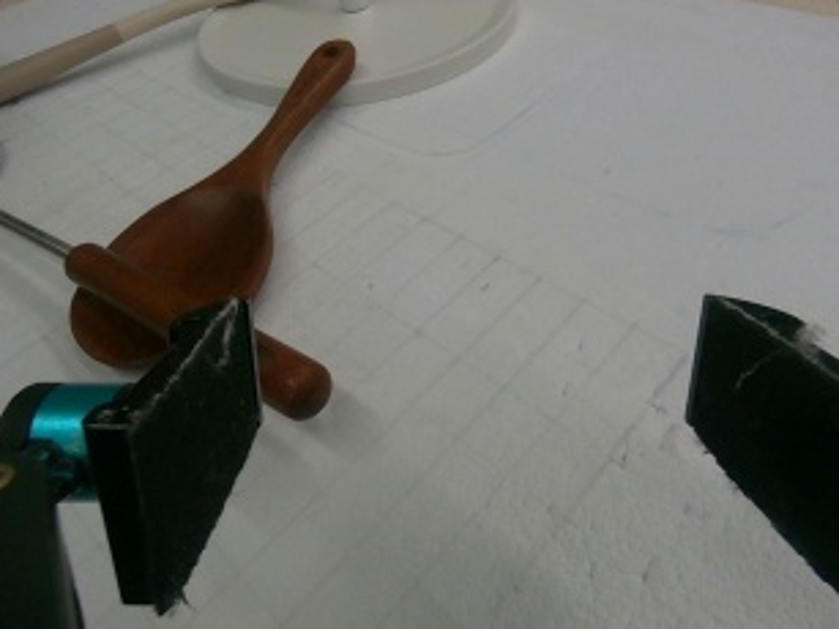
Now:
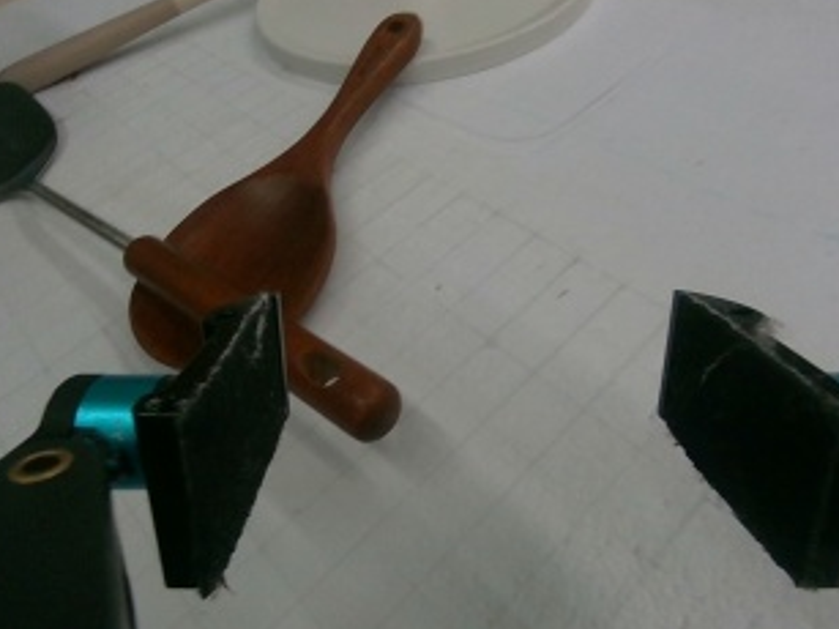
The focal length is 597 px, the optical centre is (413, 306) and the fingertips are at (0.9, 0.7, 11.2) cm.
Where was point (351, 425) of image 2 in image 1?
[284, 404]
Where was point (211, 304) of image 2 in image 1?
[154, 305]
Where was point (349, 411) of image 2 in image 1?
[281, 391]
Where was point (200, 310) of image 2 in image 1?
[143, 310]
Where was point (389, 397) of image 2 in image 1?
[320, 377]
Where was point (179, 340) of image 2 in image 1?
[119, 341]
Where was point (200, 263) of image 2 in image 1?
[143, 267]
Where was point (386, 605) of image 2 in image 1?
[321, 573]
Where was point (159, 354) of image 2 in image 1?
[101, 355]
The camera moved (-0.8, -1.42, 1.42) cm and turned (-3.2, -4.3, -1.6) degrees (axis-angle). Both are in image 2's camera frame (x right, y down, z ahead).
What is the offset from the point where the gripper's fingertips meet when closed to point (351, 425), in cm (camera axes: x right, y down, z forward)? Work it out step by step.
Same point in image 1: (284, 404)
Lens distortion: small
Without the rotation = (284, 404) rotated by (3.2, 4.3, 1.6) degrees = (329, 366)
Shift in y = 366 − 425 = -59 px
Pixels from centre = 366 − 306 = 60 px
Depth = (focal length × move down − pixels from centre × move ahead) / shift = (597 × (-1.42) − 60 × 1.42) / (-59) = (-847.74 − 85.2) / (-59) = -932.94 / (-59) = 15.8 cm
Right of the camera = (x − centre x) × depth / focal length = (351 − 413) × 15.8 / 597 = -1.6 cm
Down from the camera = (y − centre y) × depth / focal length = (425 − 306) × 15.8 / 597 = 3.1 cm
Offset = (right, down, depth) − fingertips = (-1.6, 3.1, 15.8) − (0.9, 0.7, 11.2) = (-2.5, 2.4, 4.6) cm
Would the fingertips close on that exact spot? no
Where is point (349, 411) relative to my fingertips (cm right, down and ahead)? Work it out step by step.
Same point in image 1: (281, 391)
Lens distortion: small
Without the rotation = (281, 391) rotated by (3.2, 4.3, 1.6) degrees = (326, 353)
Shift in y = 353 − 411 = -58 px
Pixels from centre = 353 − 306 = 47 px
Depth = (focal length × move down − pixels from centre × move ahead) / shift = (597 × (-1.42) − 47 × 1.42) / (-58) = (-847.74 − 66.74) / (-58) = -914.48 / (-58) = 15.8 cm
Right of the camera = (x − centre x) × depth / focal length = (349 − 413) × 15.8 / 597 = -1.7 cm
Down from the camera = (y − centre y) × depth / focal length = (411 − 306) × 15.8 / 597 = 2.8 cm
Offset = (right, down, depth) − fingertips = (-1.7, 2.8, 15.8) − (0.9, 0.7, 11.2) = (-2.6, 2.1, 4.6) cm
Would the fingertips close on that exact spot? no
